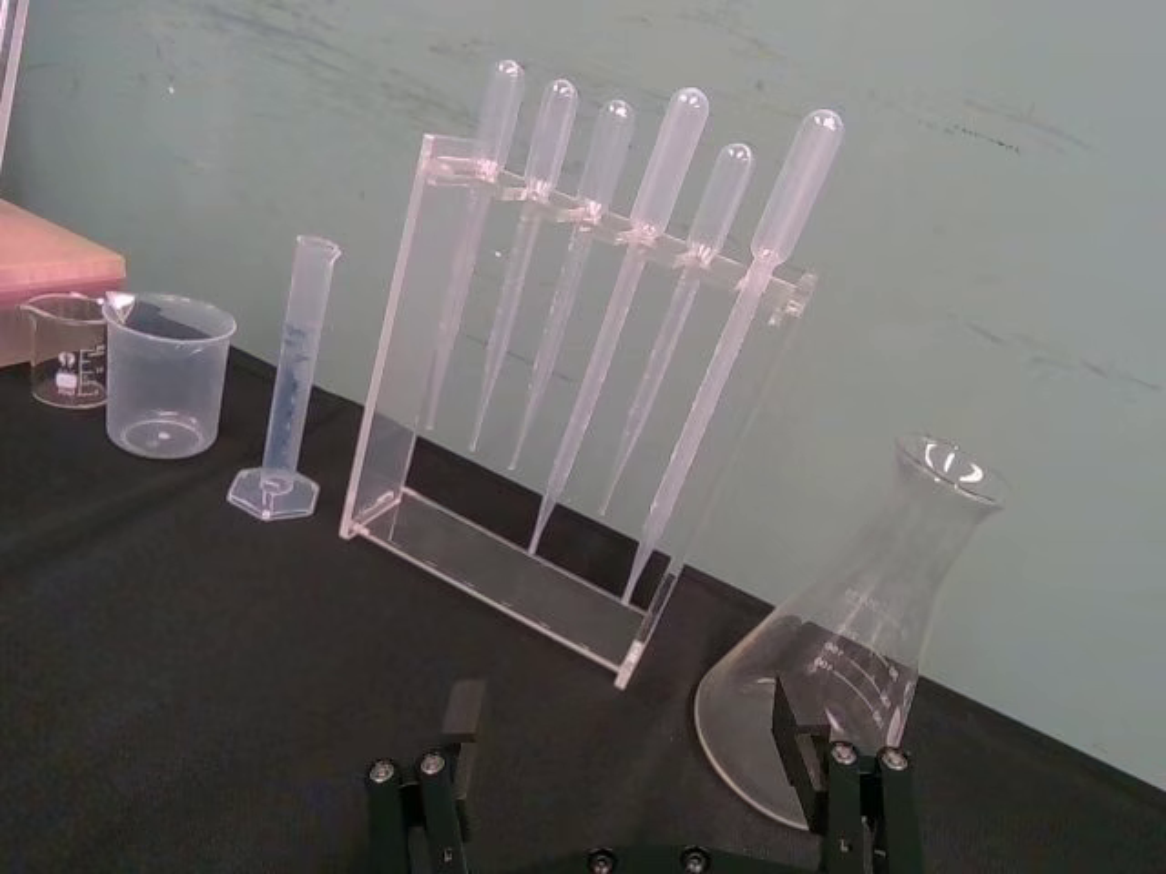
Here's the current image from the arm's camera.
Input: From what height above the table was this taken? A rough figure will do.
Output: 229 mm.
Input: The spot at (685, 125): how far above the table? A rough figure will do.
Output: 222 mm.
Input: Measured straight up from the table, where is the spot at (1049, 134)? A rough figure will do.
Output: 292 mm.
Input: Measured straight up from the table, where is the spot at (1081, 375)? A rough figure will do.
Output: 150 mm.
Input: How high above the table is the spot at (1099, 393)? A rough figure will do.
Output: 143 mm.
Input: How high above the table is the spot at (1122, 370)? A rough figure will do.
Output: 164 mm.
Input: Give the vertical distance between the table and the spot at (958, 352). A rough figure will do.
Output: 130 mm.
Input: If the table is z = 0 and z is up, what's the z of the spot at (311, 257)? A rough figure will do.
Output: 126 mm.
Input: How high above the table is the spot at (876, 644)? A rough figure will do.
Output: 88 mm.
